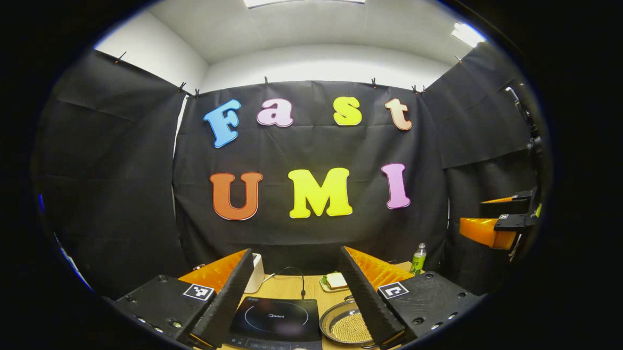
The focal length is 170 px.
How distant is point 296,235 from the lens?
0.90m

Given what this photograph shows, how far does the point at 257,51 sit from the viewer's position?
1.44m

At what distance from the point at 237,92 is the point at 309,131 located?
2.033 feet

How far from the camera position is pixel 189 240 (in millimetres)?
789

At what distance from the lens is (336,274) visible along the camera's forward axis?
2.339ft

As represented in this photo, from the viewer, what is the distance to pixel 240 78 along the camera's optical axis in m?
1.36

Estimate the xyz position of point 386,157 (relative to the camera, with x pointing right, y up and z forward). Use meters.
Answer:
(0.481, 0.125, 1.004)

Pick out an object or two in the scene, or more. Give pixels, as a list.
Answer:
- flat black glass induction cooktop [276,323]

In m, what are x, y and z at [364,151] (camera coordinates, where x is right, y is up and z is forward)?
(0.329, 0.162, 1.008)

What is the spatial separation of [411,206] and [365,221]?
0.33 meters

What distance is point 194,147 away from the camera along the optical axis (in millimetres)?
892

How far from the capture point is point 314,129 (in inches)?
39.53

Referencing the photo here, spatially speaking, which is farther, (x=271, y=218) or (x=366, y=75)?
(x=366, y=75)

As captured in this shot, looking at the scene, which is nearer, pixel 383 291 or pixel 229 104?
pixel 383 291

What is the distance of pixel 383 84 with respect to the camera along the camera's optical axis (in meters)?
1.16

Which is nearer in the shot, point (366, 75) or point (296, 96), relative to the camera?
point (296, 96)

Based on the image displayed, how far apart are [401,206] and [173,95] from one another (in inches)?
67.77

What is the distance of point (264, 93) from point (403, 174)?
3.588ft
